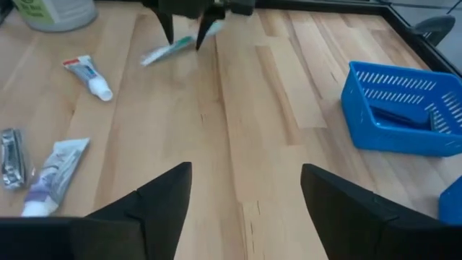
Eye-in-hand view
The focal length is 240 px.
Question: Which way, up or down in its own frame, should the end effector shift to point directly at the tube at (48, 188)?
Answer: down

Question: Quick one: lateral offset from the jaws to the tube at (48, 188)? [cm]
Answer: left by 16.8

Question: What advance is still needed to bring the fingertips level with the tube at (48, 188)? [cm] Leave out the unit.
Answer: 7.6

